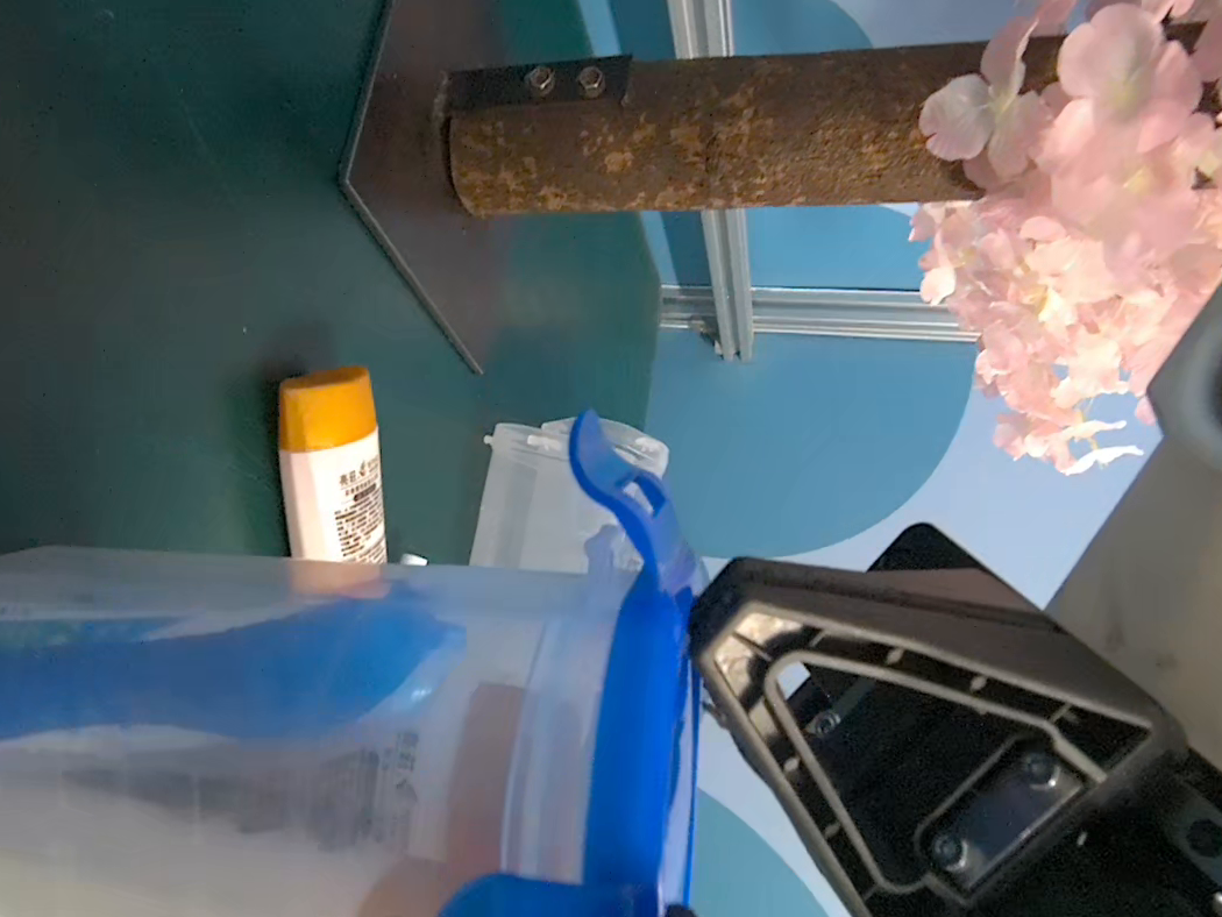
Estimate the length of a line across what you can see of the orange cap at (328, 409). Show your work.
Actual span ≈ 3.0 cm
Edges: (280, 418), (372, 401)
Apparent span = √((372 - 280)² + (418 - 401)²) = 94 px
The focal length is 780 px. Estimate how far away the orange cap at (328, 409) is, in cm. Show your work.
Depth = focal length × actual span / apparent span = 780 × 3.0 / 94 = 24.9 cm
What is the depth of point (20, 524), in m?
0.168
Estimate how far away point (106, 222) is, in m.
0.179
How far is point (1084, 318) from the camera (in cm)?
30.8
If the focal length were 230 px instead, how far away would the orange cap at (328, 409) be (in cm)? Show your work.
Depth = focal length × actual span / apparent span = 230 × 3.0 / 94 = 7.3 cm
